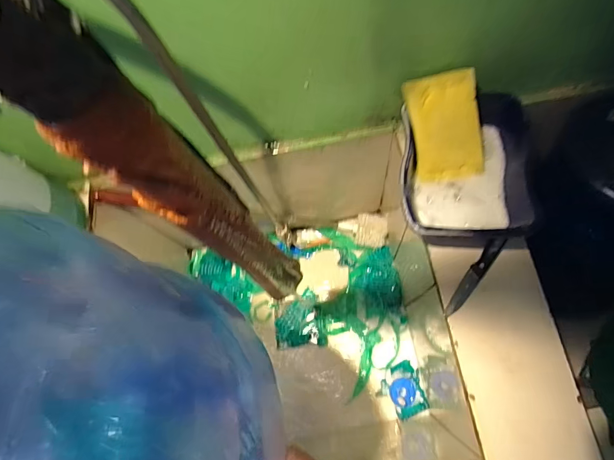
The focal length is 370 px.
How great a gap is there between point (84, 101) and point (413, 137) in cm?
43.9

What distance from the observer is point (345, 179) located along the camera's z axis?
0.944m

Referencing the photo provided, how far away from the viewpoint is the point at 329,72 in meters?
0.474

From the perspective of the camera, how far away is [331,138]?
584mm

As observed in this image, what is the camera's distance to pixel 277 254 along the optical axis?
396mm

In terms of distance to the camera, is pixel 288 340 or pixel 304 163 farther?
pixel 304 163

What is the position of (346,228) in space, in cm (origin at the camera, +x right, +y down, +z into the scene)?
(9.9, -0.4, 88.0)

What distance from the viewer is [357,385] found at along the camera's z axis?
808 mm

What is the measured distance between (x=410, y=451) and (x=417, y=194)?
562mm

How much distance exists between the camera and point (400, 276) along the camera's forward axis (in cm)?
85.6

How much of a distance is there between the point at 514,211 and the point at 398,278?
39.4 centimetres

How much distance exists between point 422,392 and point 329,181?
54.8cm

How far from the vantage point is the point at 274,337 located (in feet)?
2.842

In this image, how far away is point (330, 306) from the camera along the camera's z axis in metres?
0.870

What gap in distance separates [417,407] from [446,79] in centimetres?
65.2

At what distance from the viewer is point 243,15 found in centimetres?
41.0

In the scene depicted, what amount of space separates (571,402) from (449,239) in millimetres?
251

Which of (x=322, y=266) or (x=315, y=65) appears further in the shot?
(x=322, y=266)

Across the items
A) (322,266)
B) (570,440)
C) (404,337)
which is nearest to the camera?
(570,440)

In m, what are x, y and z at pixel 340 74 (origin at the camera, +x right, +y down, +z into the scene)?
(0.046, -0.205, 0.481)

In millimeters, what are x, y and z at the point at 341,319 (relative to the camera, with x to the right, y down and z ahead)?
(84, 212, 861)

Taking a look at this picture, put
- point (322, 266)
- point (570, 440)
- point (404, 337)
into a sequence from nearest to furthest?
point (570, 440) → point (404, 337) → point (322, 266)

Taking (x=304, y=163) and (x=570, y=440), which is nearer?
(x=570, y=440)
